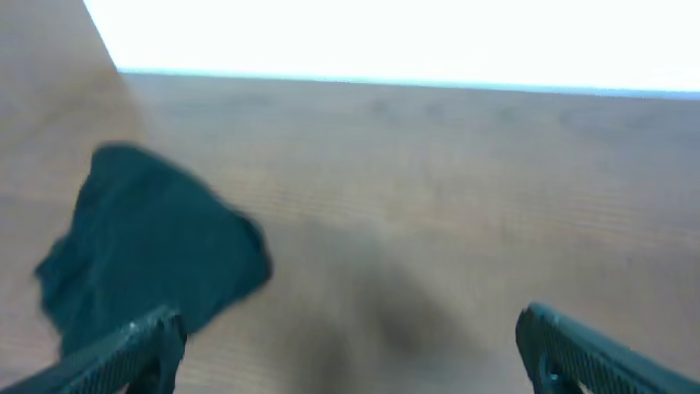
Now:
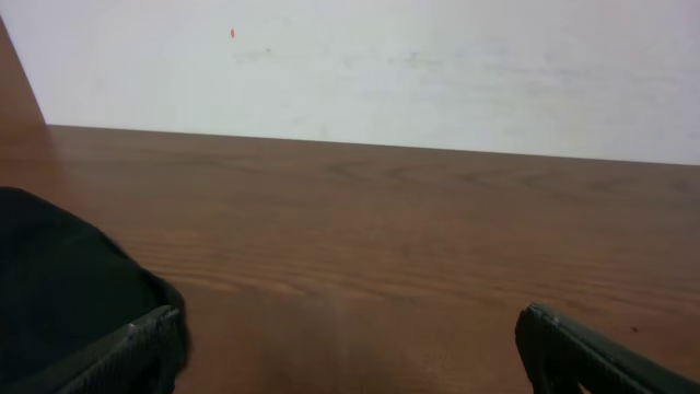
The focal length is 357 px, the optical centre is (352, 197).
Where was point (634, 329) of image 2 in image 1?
[632, 260]
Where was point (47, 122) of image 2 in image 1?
[118, 69]
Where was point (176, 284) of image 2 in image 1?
[254, 216]
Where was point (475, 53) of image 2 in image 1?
out of view
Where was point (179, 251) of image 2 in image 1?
[252, 189]
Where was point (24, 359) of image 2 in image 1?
[172, 271]
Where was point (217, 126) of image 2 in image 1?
[265, 65]
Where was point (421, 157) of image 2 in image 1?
[460, 92]
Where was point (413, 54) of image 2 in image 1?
out of view
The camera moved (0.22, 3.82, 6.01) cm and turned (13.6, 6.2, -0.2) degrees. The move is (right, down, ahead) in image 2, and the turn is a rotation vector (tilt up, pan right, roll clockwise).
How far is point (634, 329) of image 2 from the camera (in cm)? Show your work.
Same point in image 1: (632, 260)
Lens distortion: small
Without the rotation = (632, 260) rotated by (-13.6, -6.2, 0.2) degrees = (591, 345)
Disparity in x = 591 − 634 = -43 px
Pixels from centre = 591 − 352 = 239 px
Depth = (focal length × move right − pixels from centre × move ahead) / disparity = (357 × 0.22 − 239 × 6.01) / (-43) = (78.54 − 1436.39) / (-43) = -1357.85 / (-43) = 31.6 cm
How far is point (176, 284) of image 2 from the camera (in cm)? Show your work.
Same point in image 1: (254, 216)
Lens distortion: small
Without the rotation = (254, 216) rotated by (-13.6, -6.2, 0.2) degrees = (205, 306)
Disparity in x = 205 − 176 = 29 px
Pixels from centre = 205 − 352 = -147 px
Depth = (focal length × move right − pixels from centre × move ahead) / disparity = (357 × 0.22 − (-147) × 6.01) / 29 = (78.54 − (-883.47)) / 29 = 962.01 / 29 = 33.2 cm
